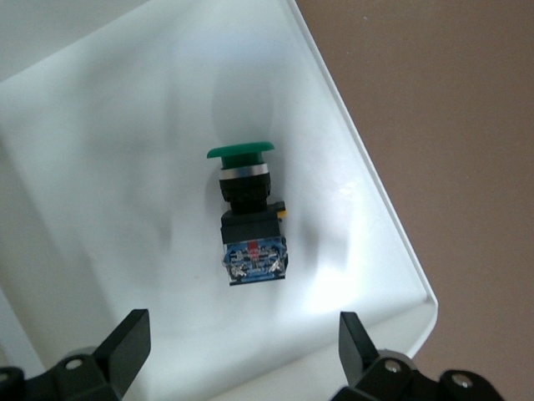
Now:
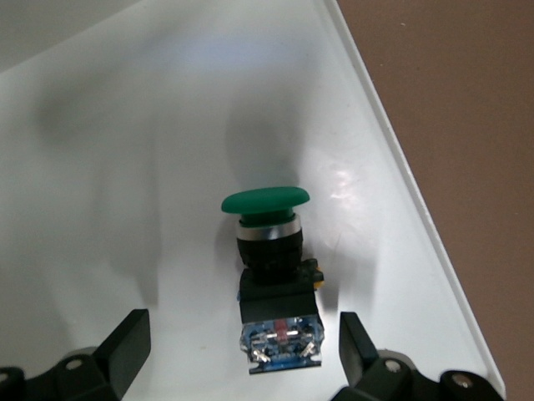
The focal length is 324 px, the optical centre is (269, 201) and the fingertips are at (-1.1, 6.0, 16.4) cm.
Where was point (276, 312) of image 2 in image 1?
[248, 234]
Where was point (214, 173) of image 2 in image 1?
[203, 134]
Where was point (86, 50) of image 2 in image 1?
[106, 41]
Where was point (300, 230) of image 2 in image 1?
[268, 172]
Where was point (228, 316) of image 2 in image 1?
[215, 250]
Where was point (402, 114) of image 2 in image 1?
[365, 91]
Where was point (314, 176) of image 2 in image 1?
[280, 137]
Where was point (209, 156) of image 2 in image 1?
[199, 121]
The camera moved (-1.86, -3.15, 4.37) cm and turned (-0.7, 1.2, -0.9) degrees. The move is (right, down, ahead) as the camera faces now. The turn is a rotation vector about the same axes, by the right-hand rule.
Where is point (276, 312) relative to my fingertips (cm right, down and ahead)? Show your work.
Match in image 1: (248, 234)
Lens distortion: small
Corrected for the turn = (248, 234) rotated by (0.7, -1.2, 0.9) degrees = (241, 230)
Parallax in y = 230 - 312 = -82 px
Pixels from centre = 230 - 201 = 29 px
Depth = (focal length * move down - pixels from centre * move ahead) / parallax = (324 * (-3.15) - 29 * 4.37) / (-82) = (-1020.6 - 126.73) / (-82) = -1147.33 / (-82) = 14.0 cm
Right of the camera = (x - centre x) * depth / focal length = (276 - 269) * 14.0 / 324 = 0.3 cm
Down from the camera = (y - centre y) * depth / focal length = (312 - 201) * 14.0 / 324 = 4.8 cm
Offset = (right, down, depth) - fingertips = (0.3, 4.8, 14.0) - (-1.1, 6.0, 16.4) = (1.4, -1.2, -2.4) cm
Between the fingers? maybe
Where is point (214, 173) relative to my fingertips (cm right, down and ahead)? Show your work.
Match in image 1: (203, 134)
Lens distortion: small
Corrected for the turn = (203, 134) rotated by (0.7, -1.2, 0.9) degrees = (197, 128)
Parallax in y = 128 - 173 = -45 px
Pixels from centre = 128 - 201 = -73 px
Depth = (focal length * move down - pixels from centre * move ahead) / parallax = (324 * (-3.15) - (-73) * 4.37) / (-45) = (-1020.6 - (-319.01)) / (-45) = -701.59 / (-45) = 15.6 cm
Right of the camera = (x - centre x) * depth / focal length = (214 - 269) * 15.6 / 324 = -2.6 cm
Down from the camera = (y - centre y) * depth / focal length = (173 - 201) * 15.6 / 324 = -1.3 cm
Offset = (right, down, depth) - fingertips = (-2.6, -1.3, 15.6) - (-1.1, 6.0, 16.4) = (-1.5, -7.3, -0.8) cm
Between the fingers? no
